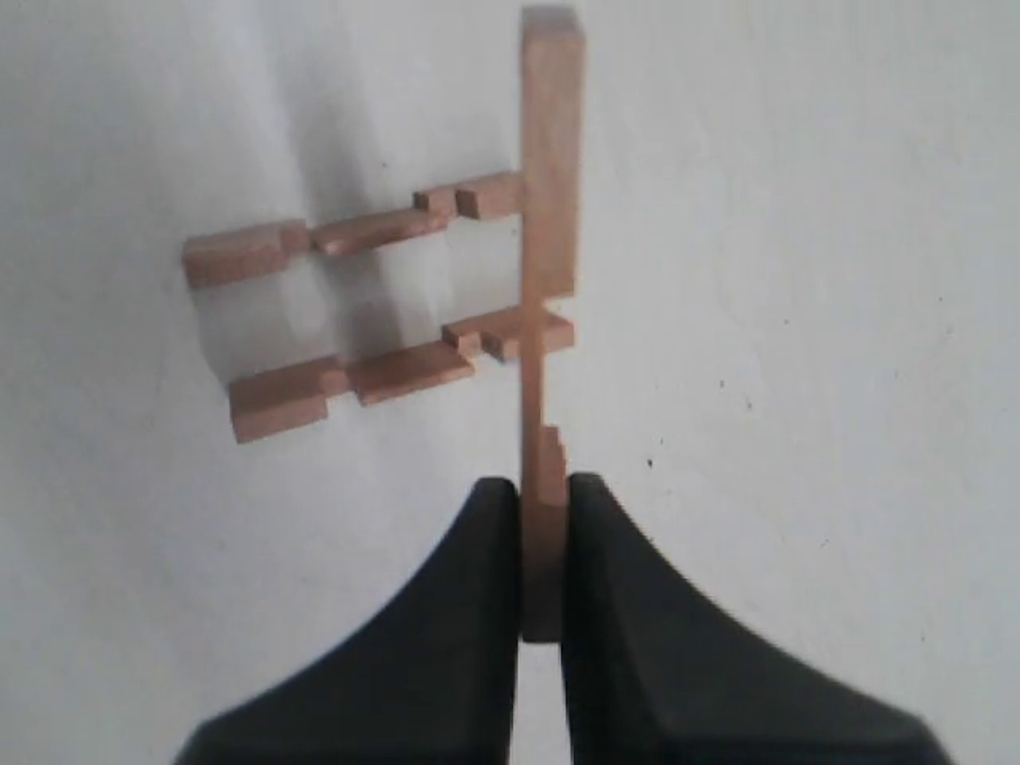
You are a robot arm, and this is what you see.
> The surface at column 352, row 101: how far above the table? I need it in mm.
Around 0 millimeters.
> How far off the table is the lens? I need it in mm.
Around 178 millimeters.
